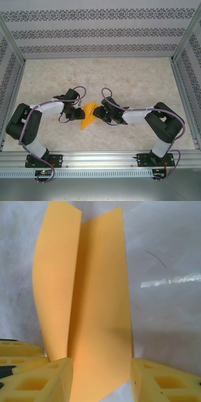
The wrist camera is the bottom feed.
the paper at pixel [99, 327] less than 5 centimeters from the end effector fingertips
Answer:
Yes
